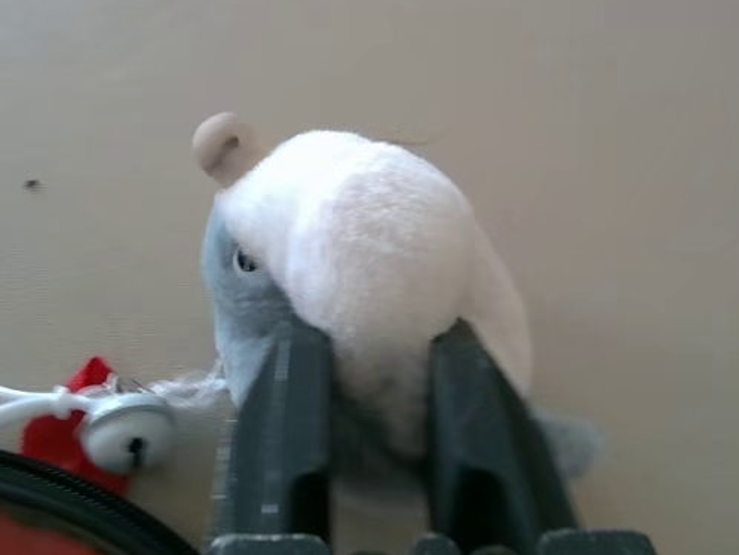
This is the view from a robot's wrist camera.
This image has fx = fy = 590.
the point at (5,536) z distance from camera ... 119 mm
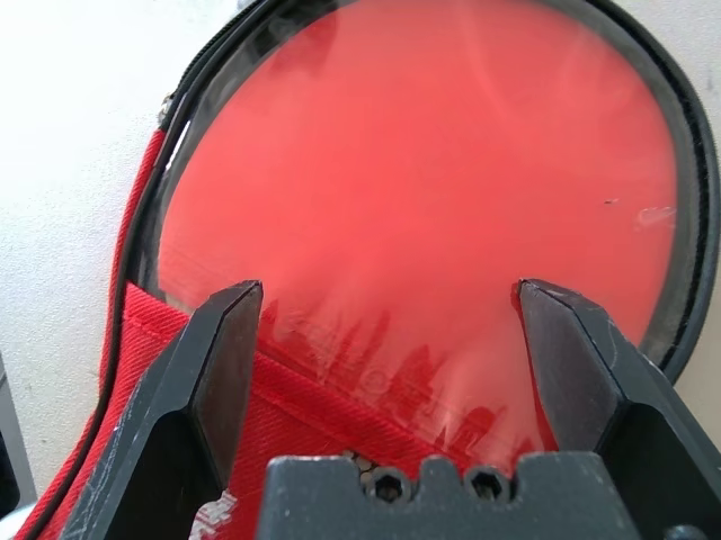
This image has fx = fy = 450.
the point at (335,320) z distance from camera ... 130 mm
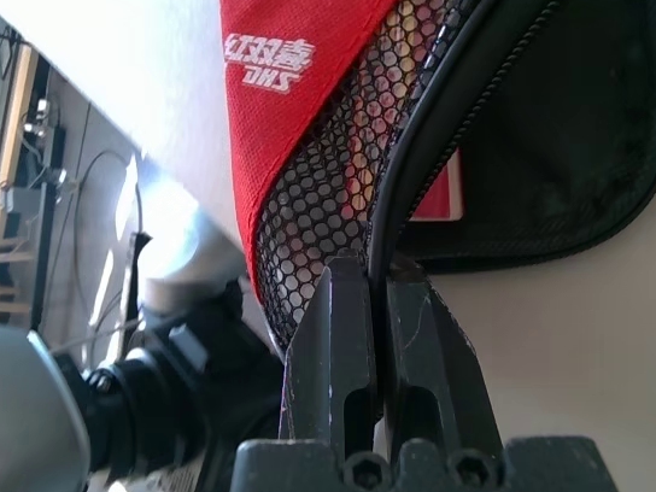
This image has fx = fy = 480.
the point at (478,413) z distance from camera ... 79 mm
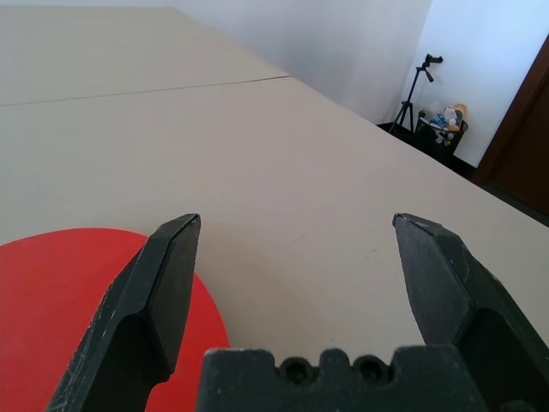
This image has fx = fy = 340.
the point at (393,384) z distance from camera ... 58 mm
